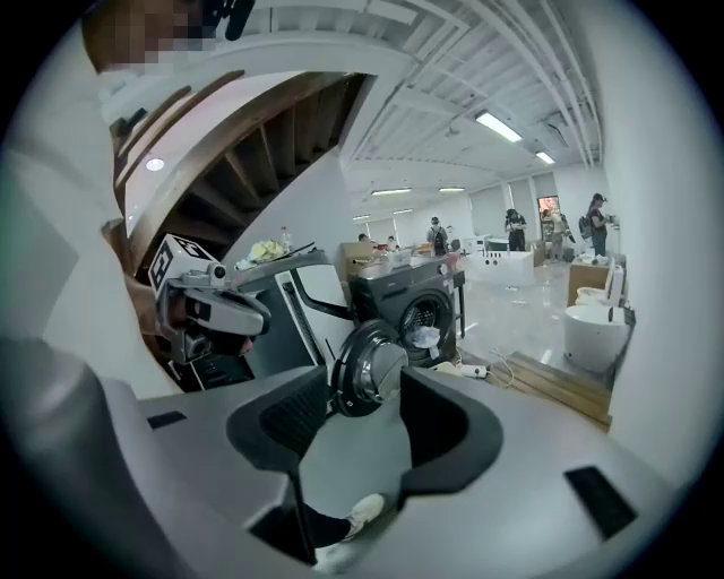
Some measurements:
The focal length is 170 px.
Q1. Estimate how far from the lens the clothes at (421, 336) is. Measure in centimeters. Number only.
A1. 109.5

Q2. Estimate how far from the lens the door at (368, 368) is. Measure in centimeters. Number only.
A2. 64.9

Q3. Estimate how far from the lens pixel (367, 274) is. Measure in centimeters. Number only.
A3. 107.3

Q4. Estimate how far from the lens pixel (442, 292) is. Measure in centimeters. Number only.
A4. 105.2

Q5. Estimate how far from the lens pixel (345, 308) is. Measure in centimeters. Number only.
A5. 103.0

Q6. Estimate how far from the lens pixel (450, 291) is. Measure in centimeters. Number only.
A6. 107.9

